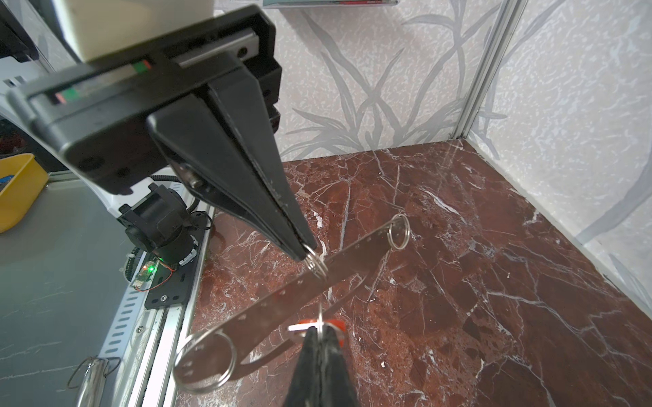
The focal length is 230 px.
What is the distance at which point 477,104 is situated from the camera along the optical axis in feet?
2.138

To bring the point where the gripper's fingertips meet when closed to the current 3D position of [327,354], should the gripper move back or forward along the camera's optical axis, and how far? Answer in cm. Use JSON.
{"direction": "back", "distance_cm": 2.0}

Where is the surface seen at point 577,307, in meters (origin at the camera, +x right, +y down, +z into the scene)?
(0.412, 0.152, 0.364)

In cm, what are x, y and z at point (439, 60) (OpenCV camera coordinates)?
(31.3, -34.8, 58.9)

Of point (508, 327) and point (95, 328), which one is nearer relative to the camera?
point (508, 327)

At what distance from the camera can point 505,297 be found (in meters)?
0.379

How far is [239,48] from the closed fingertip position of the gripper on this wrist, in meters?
0.127

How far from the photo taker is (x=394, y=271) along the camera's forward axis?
0.419 m

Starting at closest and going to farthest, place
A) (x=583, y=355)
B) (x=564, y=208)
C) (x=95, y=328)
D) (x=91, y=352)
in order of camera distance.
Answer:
(x=583, y=355), (x=91, y=352), (x=95, y=328), (x=564, y=208)

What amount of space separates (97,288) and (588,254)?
92.0 centimetres

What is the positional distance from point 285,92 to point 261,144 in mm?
556

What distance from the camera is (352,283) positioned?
40.8 centimetres

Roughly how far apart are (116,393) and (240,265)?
22.6 cm

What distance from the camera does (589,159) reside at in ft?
1.416

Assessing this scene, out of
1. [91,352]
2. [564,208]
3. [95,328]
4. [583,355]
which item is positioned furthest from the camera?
[564,208]

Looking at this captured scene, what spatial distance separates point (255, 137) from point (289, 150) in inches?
24.81

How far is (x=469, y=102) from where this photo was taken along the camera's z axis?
65.8 cm

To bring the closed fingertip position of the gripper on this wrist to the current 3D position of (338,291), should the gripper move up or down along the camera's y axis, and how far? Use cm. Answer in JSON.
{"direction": "down", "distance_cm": 9.1}

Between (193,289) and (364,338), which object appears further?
(193,289)

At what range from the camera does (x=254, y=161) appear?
0.096 metres

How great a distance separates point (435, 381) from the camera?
312 mm

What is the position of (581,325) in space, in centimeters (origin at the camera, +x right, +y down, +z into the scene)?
(40.1, 17.0, 34.8)

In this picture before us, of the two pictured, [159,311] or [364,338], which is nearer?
[364,338]

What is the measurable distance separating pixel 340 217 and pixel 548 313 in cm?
37.1

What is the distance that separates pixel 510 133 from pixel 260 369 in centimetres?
73.3

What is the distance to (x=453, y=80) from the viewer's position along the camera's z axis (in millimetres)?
627

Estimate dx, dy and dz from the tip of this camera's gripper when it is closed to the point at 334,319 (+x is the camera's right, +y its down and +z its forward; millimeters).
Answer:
(28, 121, 275)
